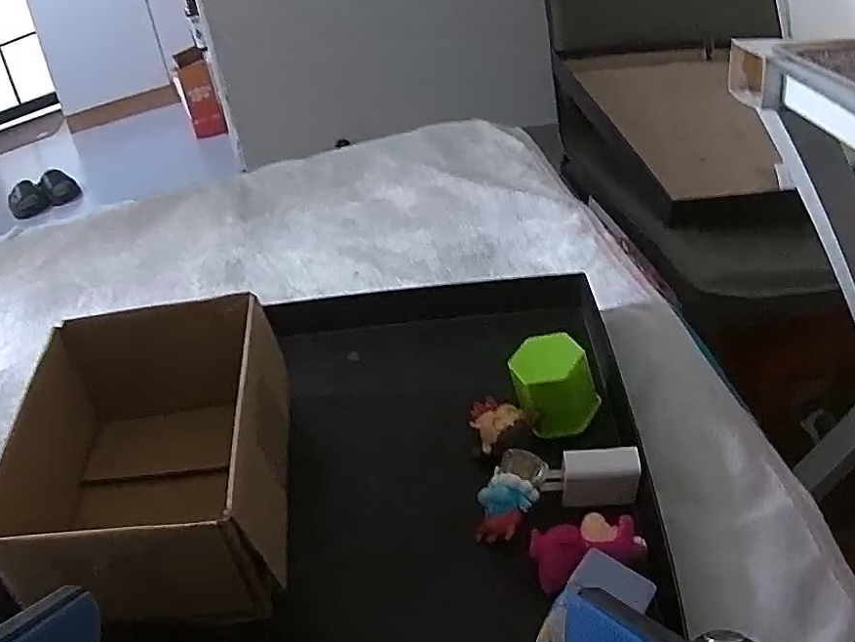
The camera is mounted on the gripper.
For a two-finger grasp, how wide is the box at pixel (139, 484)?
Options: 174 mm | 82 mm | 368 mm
174 mm

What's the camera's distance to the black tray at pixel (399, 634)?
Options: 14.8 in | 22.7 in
14.8 in

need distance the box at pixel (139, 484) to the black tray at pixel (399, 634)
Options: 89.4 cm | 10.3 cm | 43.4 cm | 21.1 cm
21.1 cm

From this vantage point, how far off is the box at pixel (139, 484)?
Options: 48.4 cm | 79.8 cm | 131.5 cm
48.4 cm

